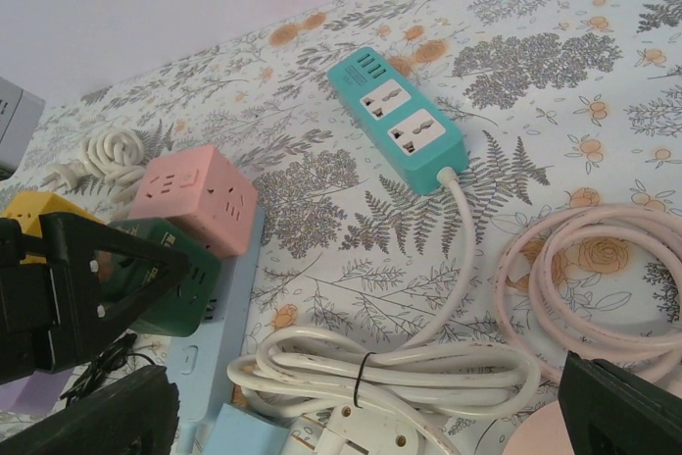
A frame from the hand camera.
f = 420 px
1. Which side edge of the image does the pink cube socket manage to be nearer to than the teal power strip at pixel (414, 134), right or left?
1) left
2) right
1
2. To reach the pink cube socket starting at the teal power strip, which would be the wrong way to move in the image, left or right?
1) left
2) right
2
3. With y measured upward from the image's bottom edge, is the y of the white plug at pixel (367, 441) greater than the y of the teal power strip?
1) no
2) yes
1
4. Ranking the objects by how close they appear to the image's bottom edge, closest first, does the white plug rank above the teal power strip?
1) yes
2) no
1
